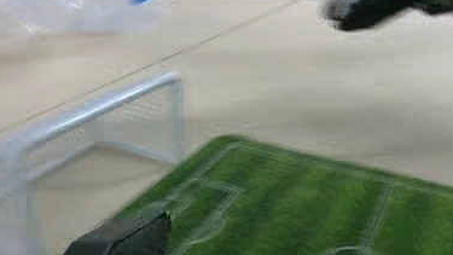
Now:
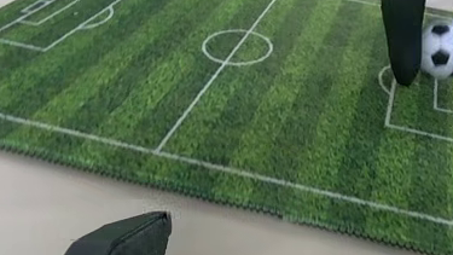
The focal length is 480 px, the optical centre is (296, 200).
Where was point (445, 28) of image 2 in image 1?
out of view
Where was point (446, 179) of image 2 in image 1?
out of view
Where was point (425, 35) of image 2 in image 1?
out of view
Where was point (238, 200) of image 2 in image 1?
out of view
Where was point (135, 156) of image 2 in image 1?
out of view
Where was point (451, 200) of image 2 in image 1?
out of view
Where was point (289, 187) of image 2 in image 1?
out of view
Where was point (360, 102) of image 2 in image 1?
out of view
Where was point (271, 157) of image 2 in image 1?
out of view
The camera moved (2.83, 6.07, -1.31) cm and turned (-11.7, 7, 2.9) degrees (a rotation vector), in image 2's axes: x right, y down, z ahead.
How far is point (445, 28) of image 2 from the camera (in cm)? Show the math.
In image 1: out of view, so can't triangulate
Estimated depth ≈ 20.1 cm
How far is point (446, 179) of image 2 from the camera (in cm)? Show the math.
In image 1: out of view, so can't triangulate
Estimated depth ≈ 16.8 cm
